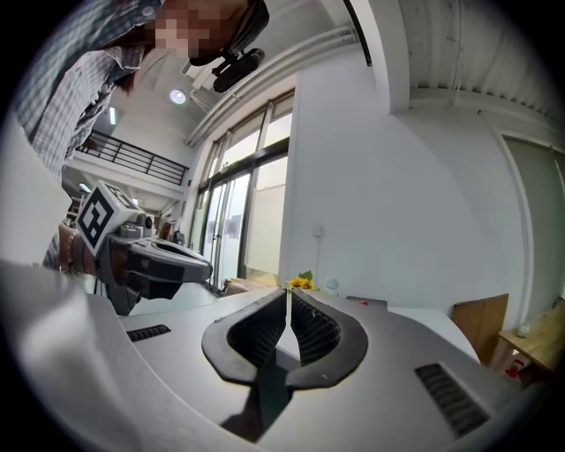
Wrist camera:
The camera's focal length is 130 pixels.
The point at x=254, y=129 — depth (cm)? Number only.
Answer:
279.8
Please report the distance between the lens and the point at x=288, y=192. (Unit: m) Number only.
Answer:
1.341
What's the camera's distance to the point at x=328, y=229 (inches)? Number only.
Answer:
41.5
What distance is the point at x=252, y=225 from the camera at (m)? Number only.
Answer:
2.064
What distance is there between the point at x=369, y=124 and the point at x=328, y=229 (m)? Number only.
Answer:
1.089
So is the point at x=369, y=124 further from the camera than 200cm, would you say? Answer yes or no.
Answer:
no
